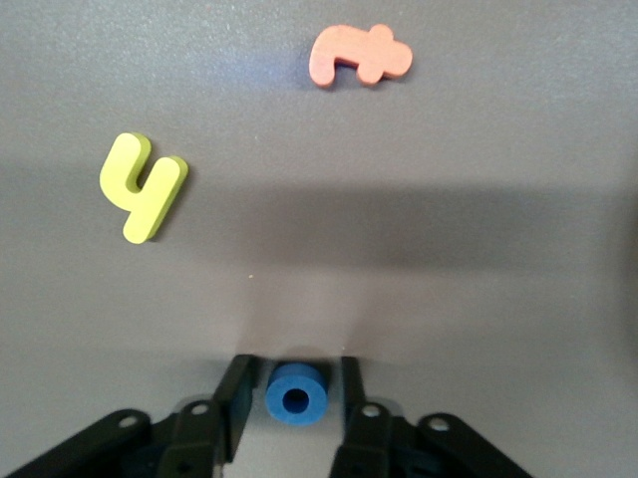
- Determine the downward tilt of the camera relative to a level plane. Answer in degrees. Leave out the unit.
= 75
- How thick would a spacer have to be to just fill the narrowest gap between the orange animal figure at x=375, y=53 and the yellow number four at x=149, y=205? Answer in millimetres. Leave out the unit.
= 50
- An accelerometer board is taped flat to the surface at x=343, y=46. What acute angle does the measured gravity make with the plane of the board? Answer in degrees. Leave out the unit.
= 89
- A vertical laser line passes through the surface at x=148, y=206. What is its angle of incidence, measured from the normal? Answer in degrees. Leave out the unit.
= 2
